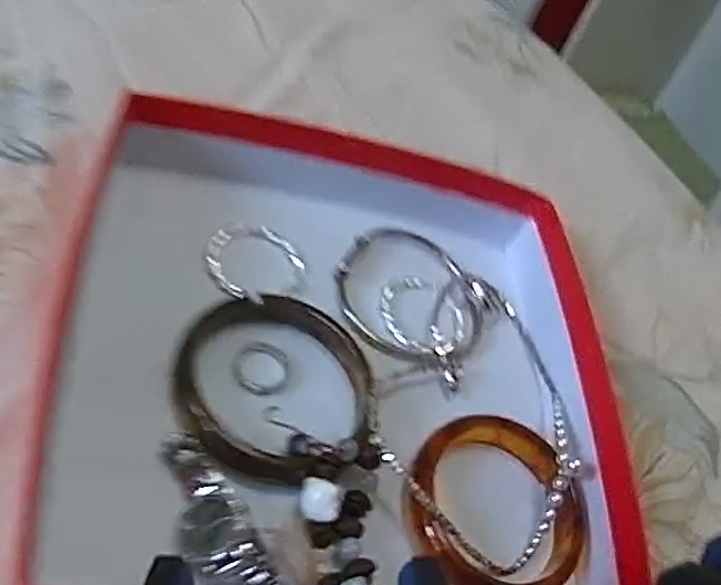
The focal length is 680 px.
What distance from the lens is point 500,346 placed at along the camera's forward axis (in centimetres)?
30.3

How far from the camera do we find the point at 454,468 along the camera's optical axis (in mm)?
248

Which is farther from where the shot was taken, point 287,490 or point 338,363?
point 338,363

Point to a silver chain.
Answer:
(560, 427)

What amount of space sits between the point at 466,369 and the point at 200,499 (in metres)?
0.130

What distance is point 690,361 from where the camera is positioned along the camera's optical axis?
0.327 meters

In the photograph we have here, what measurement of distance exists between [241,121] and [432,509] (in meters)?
0.174

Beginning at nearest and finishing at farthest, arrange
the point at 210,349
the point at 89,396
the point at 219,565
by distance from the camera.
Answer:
the point at 219,565 → the point at 89,396 → the point at 210,349

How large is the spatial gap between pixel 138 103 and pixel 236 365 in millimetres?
120

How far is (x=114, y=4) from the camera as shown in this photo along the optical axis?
0.388 metres

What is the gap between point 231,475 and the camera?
214 millimetres

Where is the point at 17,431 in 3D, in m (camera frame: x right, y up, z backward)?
(-0.110, -0.042, -0.194)

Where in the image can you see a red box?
(62,328)

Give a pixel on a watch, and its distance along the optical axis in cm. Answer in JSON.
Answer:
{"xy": [224, 538], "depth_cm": 19.8}

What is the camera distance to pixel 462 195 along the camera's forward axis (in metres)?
0.321

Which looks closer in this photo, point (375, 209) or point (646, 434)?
point (646, 434)

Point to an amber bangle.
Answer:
(500, 510)

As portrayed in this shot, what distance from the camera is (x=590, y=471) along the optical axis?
255mm

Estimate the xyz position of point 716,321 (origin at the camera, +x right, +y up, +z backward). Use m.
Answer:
(0.209, -0.010, -0.360)

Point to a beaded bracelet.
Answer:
(340, 538)

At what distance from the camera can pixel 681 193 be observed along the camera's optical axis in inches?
17.78

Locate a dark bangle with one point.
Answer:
(274, 389)

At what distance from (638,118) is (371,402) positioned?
1.688 m
